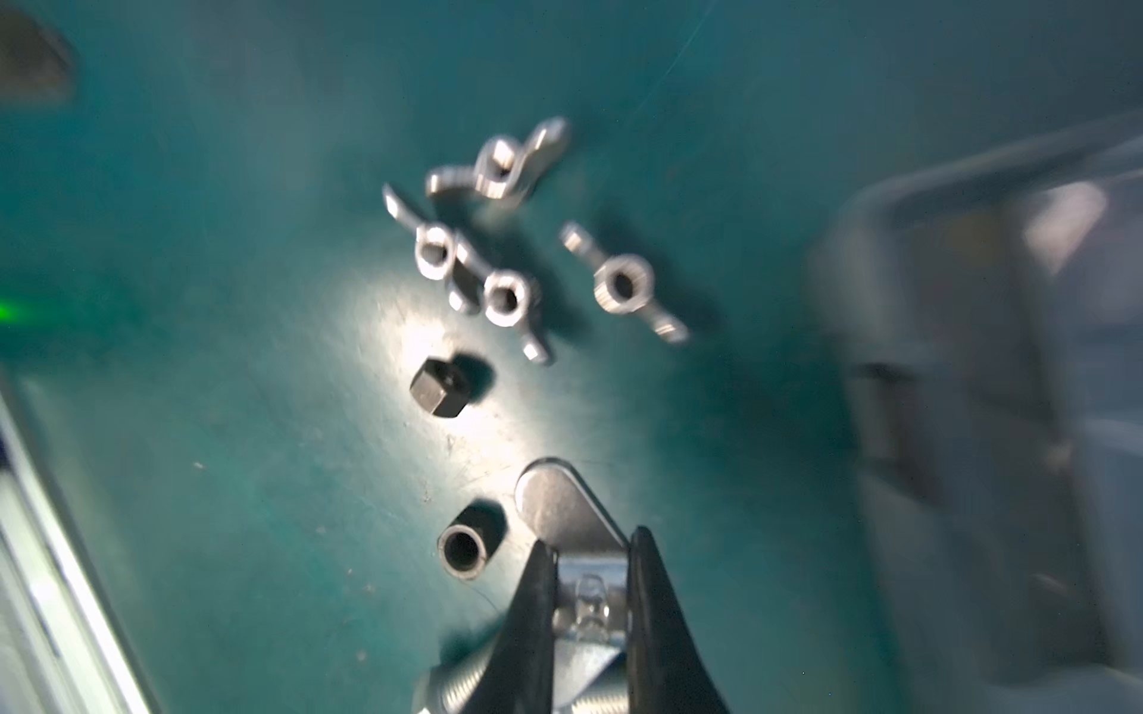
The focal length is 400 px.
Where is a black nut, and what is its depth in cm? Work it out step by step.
Location: (442, 390)
Edges: (418, 371), (464, 406)
Size in pixels = √((464 − 418)² + (406 − 371)²) = 58 px
Physical size ≈ 2.1 cm
Depth = focal length × physical size ÷ size in pixels = 400 × 2.1 ÷ 58 = 14.5 cm
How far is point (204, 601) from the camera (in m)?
0.199
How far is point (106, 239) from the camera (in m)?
0.201
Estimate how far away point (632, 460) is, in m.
0.153
